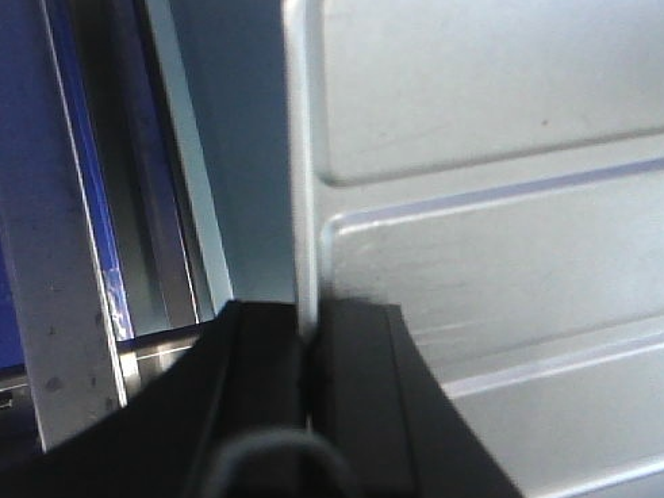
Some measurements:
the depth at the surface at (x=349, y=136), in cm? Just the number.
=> 12.3
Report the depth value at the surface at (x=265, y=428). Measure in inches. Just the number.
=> 3.2
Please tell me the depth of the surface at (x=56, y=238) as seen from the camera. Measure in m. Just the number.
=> 0.248
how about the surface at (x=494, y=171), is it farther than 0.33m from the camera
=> Nope
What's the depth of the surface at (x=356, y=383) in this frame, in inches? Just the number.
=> 3.5
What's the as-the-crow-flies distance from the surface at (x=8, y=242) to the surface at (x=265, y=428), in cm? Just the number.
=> 19.8
